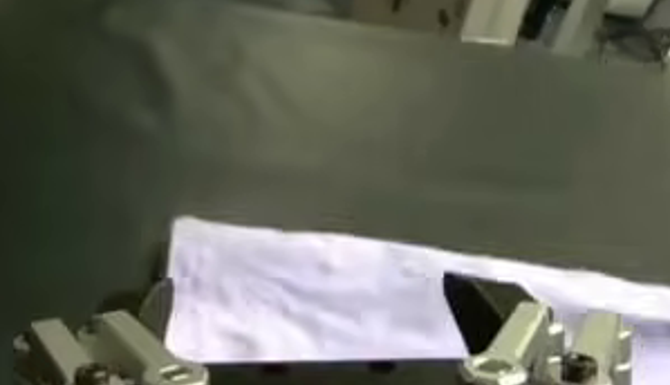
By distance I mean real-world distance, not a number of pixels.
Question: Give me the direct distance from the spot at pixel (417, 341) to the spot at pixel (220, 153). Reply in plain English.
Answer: Between the spot at pixel (417, 341) and the spot at pixel (220, 153), the distance is 148 millimetres.

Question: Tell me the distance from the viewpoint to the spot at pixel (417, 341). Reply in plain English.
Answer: The spot at pixel (417, 341) appears at a camera distance of 323 millimetres.

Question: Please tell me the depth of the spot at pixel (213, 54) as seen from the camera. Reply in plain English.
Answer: The depth of the spot at pixel (213, 54) is 469 millimetres.

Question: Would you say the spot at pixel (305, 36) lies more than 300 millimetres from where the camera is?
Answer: Yes.

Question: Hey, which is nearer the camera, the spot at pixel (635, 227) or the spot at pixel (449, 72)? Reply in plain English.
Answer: When the spot at pixel (635, 227) and the spot at pixel (449, 72) are compared by distance to the camera, the closer is the spot at pixel (635, 227).

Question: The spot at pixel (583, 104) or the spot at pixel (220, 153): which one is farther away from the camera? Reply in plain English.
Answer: Between the spot at pixel (583, 104) and the spot at pixel (220, 153), the one lying at greater depth is the spot at pixel (583, 104).

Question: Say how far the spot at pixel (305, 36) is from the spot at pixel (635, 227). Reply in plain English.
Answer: The direct distance between the spot at pixel (305, 36) and the spot at pixel (635, 227) works out to 246 millimetres.

